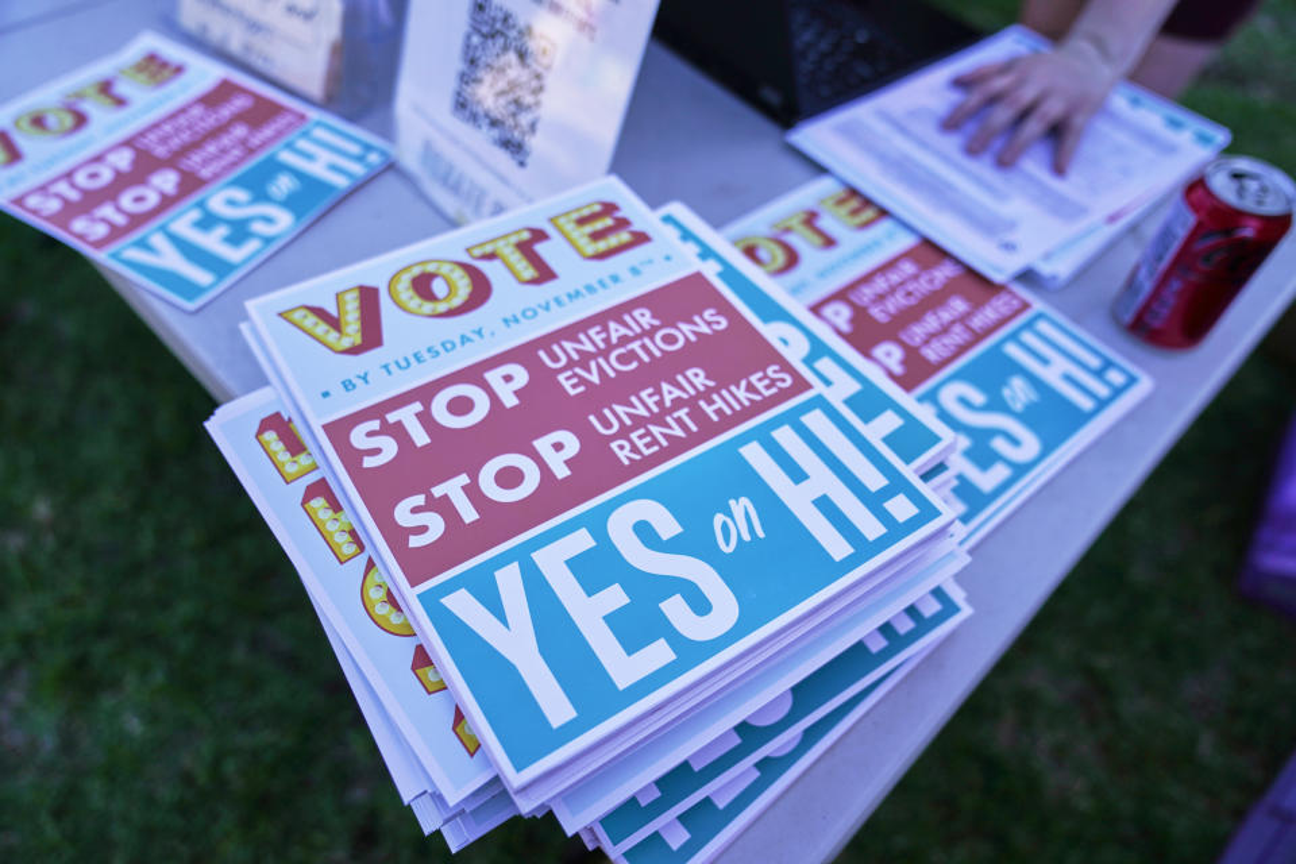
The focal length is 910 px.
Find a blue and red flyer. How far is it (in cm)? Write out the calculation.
Location: (583, 470)
Endpoints: (297, 286), (821, 621)
Span in the image = √((821 − 297)² + (621 − 286)²) = 622 px
True span ≈ 23.0 cm
Depth = focal length × true span / span in the image = 910 × 23.0 / 622 = 33.6 cm
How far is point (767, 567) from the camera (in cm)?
32.2
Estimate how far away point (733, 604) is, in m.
0.314
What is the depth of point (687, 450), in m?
0.347
